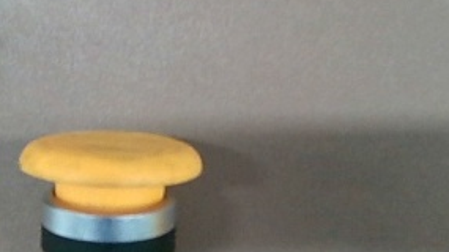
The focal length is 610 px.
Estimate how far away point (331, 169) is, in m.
0.15
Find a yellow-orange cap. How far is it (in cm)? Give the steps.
Location: (103, 170)
Edge pixels: (24, 172), (200, 172)
Apparent size = 200 − 24 = 176 px
Physical size ≈ 3.9 cm
Depth = focal length × physical size / apparent size = 610 × 3.9 / 176 = 13.5 cm
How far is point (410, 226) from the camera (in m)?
0.15
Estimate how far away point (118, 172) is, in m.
0.13
